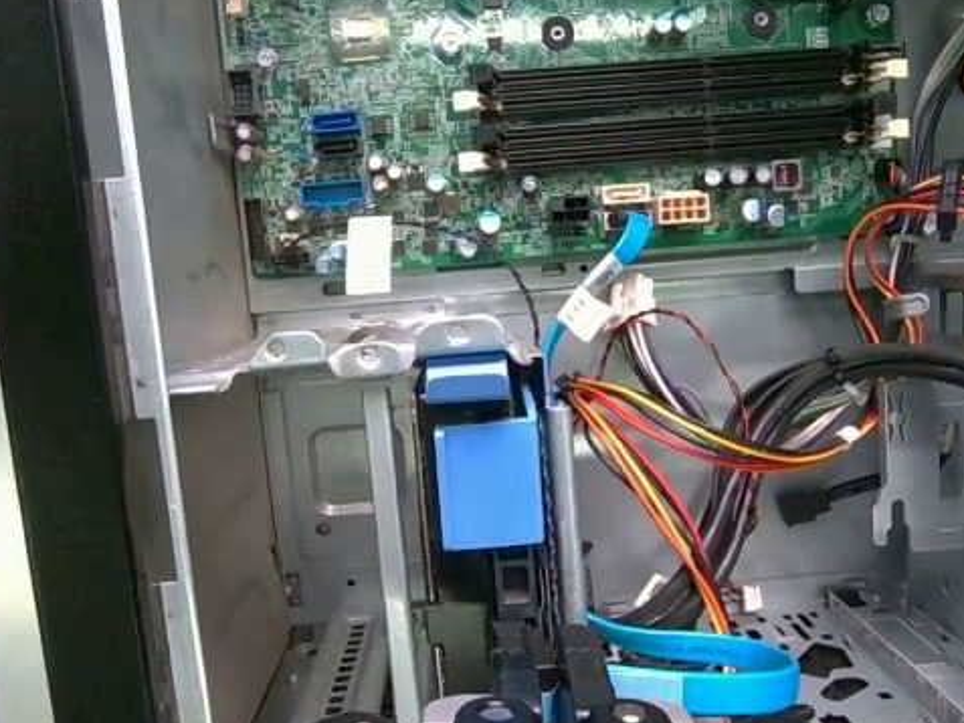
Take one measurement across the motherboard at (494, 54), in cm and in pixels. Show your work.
True span ≈ 24.5 cm
Endpoints: (227, 68), (891, 35)
Span in the image = √((891 − 227)² + (68 − 35)²) = 665 px
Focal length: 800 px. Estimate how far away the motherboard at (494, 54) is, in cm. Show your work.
Distance = focal length × true span / span in the image = 800 × 24.5 / 665 = 29.5 cm
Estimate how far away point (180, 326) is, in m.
0.23
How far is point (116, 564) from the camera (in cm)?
14.7
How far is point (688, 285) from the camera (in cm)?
31.4
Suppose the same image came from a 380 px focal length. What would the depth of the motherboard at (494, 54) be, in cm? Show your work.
Distance = focal length × true span / span in the image = 380 × 24.5 / 665 = 14.0 cm
